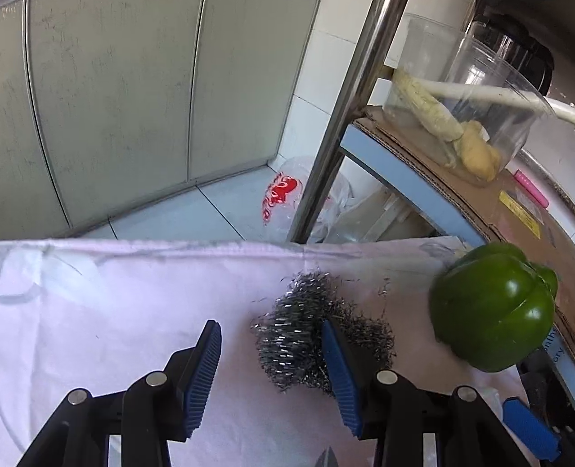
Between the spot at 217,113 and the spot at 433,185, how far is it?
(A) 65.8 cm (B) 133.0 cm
A

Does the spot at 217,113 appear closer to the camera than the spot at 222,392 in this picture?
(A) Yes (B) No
B

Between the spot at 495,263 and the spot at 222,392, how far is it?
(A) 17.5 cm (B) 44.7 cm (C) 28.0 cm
A

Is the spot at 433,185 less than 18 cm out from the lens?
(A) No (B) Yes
A

